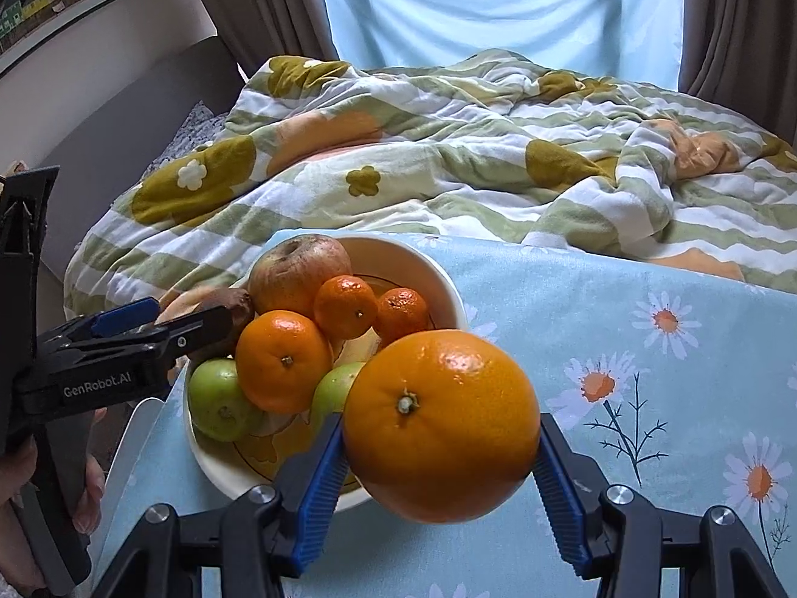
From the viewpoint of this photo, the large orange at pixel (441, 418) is 8.7 cm away.
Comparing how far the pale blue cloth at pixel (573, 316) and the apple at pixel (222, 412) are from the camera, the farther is the pale blue cloth.
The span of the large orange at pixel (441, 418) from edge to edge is 5.3 cm.
